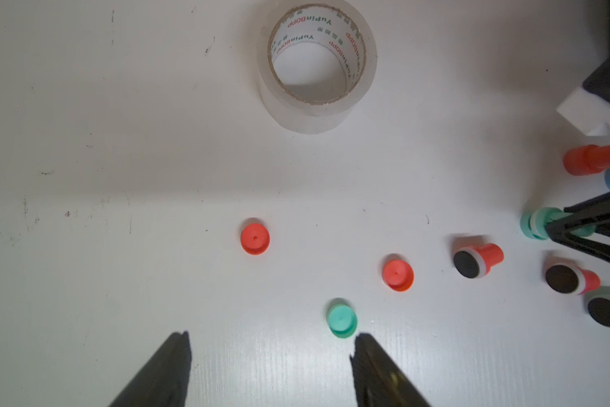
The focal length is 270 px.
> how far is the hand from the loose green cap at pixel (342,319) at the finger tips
about 0.170 m
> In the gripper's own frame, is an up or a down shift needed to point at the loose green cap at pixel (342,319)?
down
